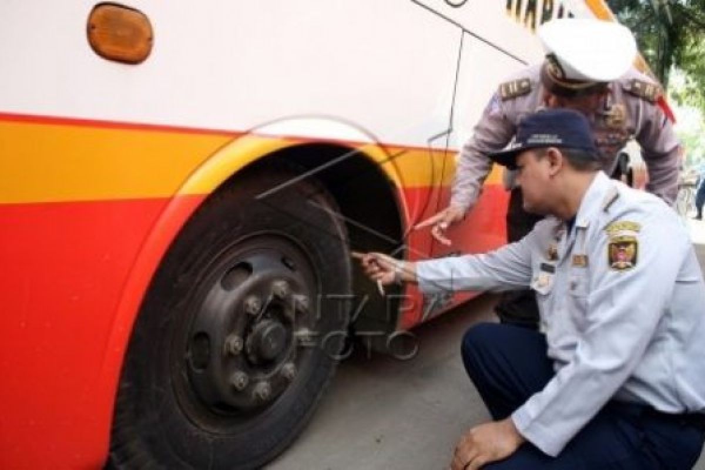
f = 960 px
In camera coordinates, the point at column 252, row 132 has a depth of 209 cm.
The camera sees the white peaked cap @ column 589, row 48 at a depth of 255 cm.
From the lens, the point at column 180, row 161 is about 198 cm away.
